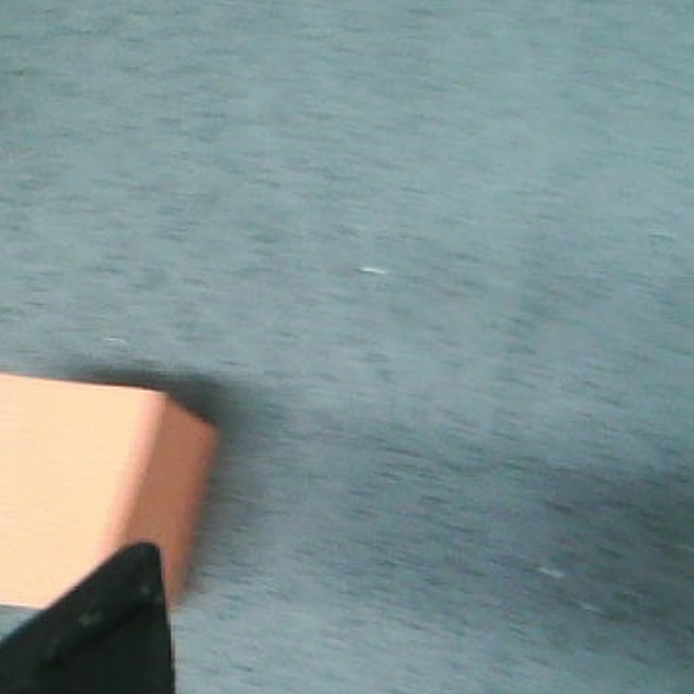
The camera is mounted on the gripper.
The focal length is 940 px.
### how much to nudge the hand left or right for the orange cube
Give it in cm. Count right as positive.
-11.6

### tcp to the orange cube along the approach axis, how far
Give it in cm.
12.3

